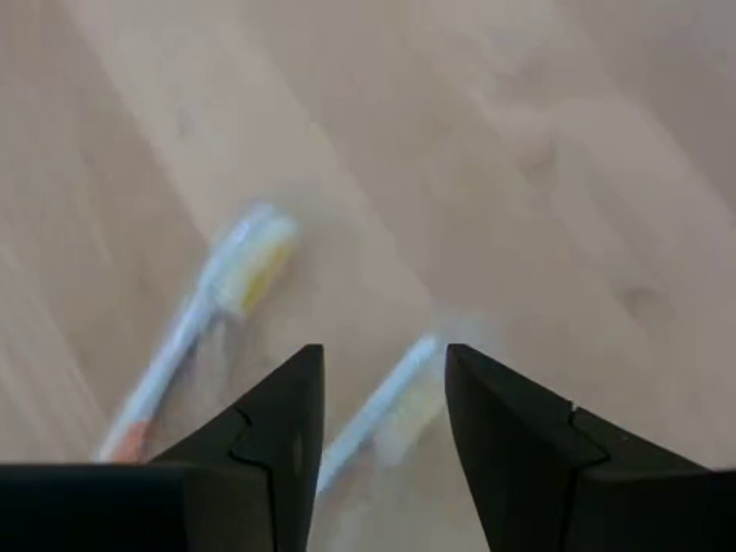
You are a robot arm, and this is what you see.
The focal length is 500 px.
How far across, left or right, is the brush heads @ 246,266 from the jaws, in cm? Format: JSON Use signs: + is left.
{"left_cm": 3.6}
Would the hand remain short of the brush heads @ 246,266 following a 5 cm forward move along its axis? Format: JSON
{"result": false}
